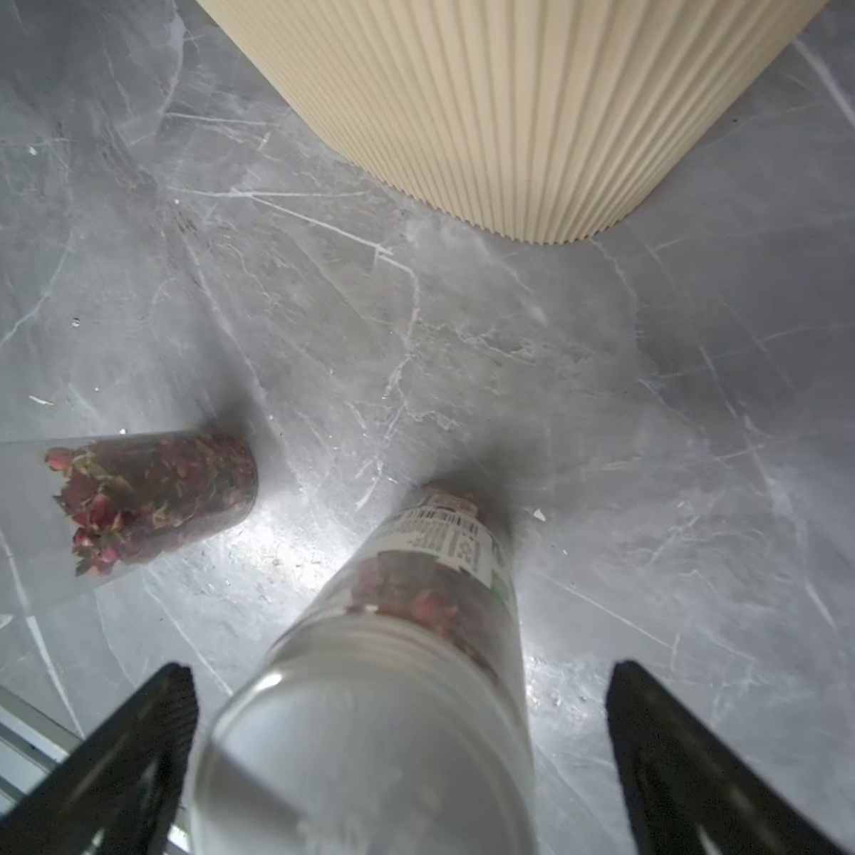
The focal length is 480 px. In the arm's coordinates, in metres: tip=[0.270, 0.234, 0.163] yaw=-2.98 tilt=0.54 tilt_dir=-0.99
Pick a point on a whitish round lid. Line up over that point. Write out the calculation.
Whitish round lid: pixel (343, 761)
Spot straight below the gripper: (390, 689)
Offset right in the image ~ -0.005 m
Offset up in the image ~ -0.004 m
Image right, in the arm's axes = (cos(yaw), sin(yaw)) = (cos(-2.98), sin(-2.98)) = (-0.987, -0.161)
Image up, in the arm's axes = (-sin(yaw), cos(yaw)) = (0.161, -0.987)
Move = offset right * image right + offset up * image up = -0.005 * (-0.987, -0.161) + (-0.004) * (0.161, -0.987) = (0.004, 0.005) m
Target = tip + move = (0.270, 0.234) + (0.004, 0.005) = (0.274, 0.239) m
Distance to move = sqrt(0.004**2 + 0.005**2) = 0.006 m
Lined up already (within 0.02 m)? 0.006 < 0.02, so yes
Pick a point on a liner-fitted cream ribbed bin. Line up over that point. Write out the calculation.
Liner-fitted cream ribbed bin: pixel (524, 111)
Spot straight below the gripper: (390, 689)
Offset right in the image ~ 0.026 m
Offset up in the image ~ 0.123 m
Image right, in the arm's axes = (cos(yaw), sin(yaw)) = (cos(-2.98), sin(-2.98)) = (-0.987, -0.161)
Image up, in the arm's axes = (-sin(yaw), cos(yaw)) = (0.161, -0.987)
Move = offset right * image right + offset up * image up = 0.026 * (-0.987, -0.161) + 0.123 * (0.161, -0.987) = (-0.006, -0.126) m
Target = tip + move = (0.270, 0.234) + (-0.006, -0.126) = (0.264, 0.108) m
Distance to move = sqrt((-0.006)**2 + (-0.126)**2) = 0.126 m
Lined up already (within 0.02 m)? 0.126 >= 0.02, so no
